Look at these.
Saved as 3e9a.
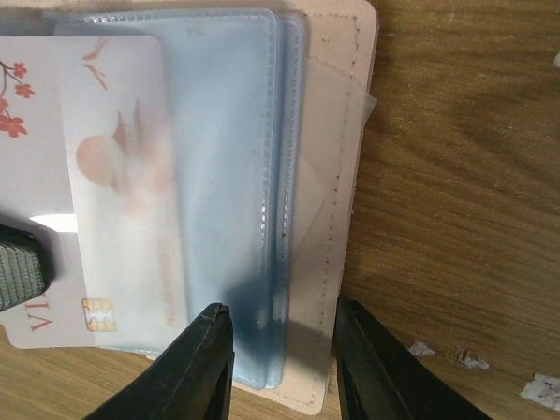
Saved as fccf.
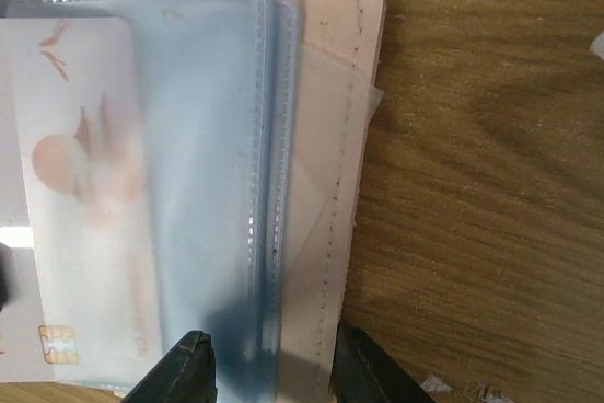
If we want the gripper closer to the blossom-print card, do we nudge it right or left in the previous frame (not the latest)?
left
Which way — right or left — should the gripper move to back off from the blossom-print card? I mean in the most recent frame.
right
